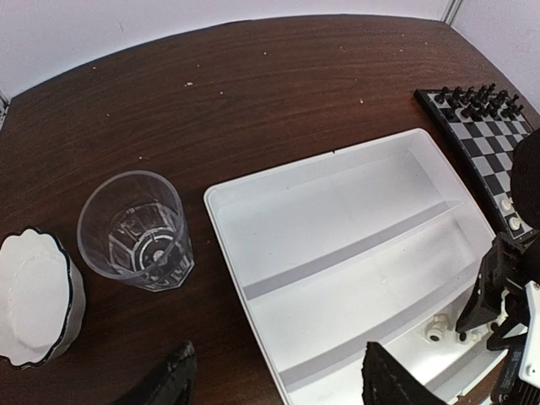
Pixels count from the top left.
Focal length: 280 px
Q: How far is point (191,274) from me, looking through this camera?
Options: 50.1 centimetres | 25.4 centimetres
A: 25.4 centimetres
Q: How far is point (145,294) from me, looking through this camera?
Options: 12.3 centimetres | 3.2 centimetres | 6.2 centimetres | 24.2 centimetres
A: 24.2 centimetres
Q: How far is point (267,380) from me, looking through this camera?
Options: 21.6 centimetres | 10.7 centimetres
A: 21.6 centimetres
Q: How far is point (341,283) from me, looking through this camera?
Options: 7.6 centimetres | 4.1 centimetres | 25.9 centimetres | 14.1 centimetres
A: 25.9 centimetres
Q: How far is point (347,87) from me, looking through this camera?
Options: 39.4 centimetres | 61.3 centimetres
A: 39.4 centimetres
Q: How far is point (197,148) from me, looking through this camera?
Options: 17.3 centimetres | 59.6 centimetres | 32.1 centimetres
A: 32.1 centimetres
